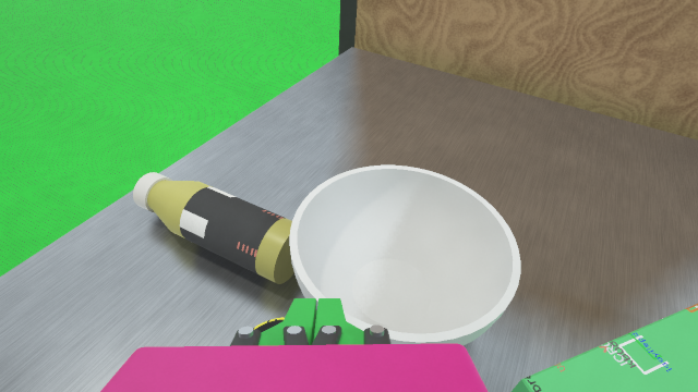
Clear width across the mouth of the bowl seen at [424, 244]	13 centimetres
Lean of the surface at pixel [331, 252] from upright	44 deg
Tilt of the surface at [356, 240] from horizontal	42 deg
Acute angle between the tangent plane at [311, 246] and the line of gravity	26 deg
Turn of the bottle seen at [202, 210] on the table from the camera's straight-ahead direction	66 deg
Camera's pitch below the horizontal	42 deg
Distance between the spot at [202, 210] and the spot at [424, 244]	17 centimetres
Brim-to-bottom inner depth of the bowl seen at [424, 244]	6 centimetres
